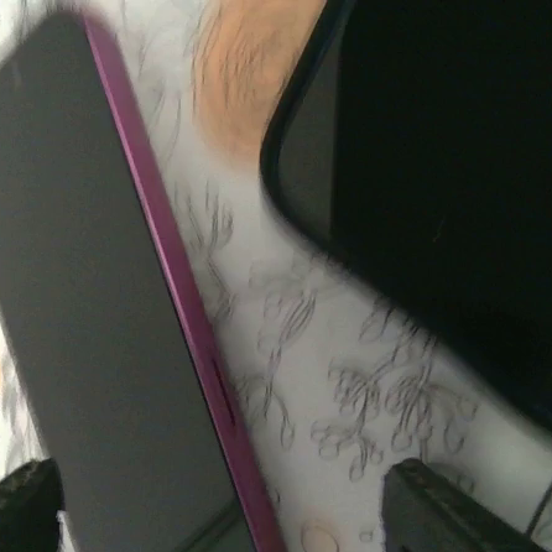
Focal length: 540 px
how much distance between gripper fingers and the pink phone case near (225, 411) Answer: Roughly 21 mm.
